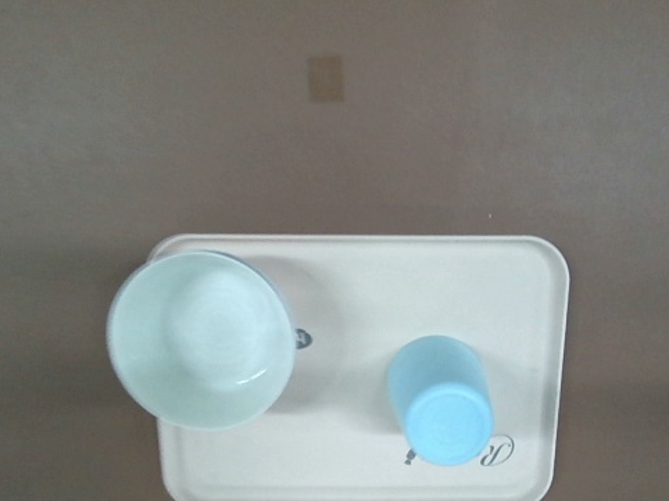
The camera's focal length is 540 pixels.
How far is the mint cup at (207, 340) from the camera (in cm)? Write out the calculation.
Physical size ≈ 12.2 cm
Opposite edges: (107, 340), (294, 340)
Apparent size = 294 - 107 = 187 px
Distance from the camera = focal length × physical size / apparent size = 540 × 12.2 / 187 = 35.2 cm
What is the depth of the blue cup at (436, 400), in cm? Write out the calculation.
Physical size ≈ 6.1 cm
Opposite edges: (395, 409), (488, 391)
Apparent size = √((488 - 395)² + (409 - 391)²) = 95 px
Distance from the camera = focal length × physical size / apparent size = 540 × 6.1 / 95 = 34.7 cm
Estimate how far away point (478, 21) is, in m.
0.359
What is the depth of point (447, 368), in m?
0.358
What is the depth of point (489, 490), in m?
0.435
